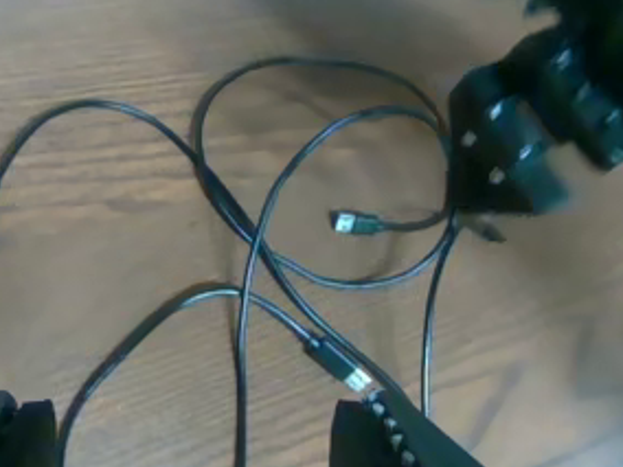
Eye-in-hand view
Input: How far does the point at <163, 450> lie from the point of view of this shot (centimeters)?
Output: 37.9
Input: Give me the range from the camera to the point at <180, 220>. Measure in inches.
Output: 17.3
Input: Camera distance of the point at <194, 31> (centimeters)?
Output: 50.8
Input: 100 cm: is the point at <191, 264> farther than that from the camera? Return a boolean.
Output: False
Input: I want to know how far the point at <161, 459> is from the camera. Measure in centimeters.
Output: 37.7
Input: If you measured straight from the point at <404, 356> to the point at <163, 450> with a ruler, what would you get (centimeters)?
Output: 17.4
